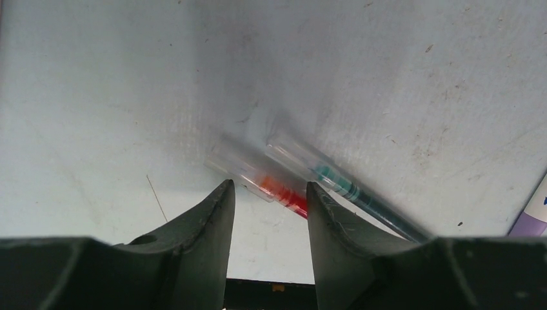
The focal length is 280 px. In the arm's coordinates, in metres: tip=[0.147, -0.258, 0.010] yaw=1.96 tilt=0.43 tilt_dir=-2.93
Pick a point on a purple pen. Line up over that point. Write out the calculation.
Purple pen: pixel (530, 225)
Going straight down, the gripper lands at: (272, 188)
Error right in the picture: about 0.161 m
Error up in the picture: about -0.032 m
Picture right, in the arm's axes = (cos(yaw), sin(yaw)) = (cos(1.96), sin(1.96)) = (-0.379, 0.925)
Picture up, in the arm's axes = (-sin(yaw), cos(yaw)) = (-0.925, -0.379)
Move = error right * picture right + error up * picture up = 0.161 * (-0.379, 0.925) + (-0.032) * (-0.925, -0.379) = (-0.031, 0.161) m
Goal = tip + move = (0.147, -0.258) + (-0.031, 0.161) = (0.116, -0.097) m
Distance to move = sqrt((-0.031)^2 + 0.161^2) = 0.164 m
Already lined up (within 0.02 m)? 0.164 >= 0.02, so no
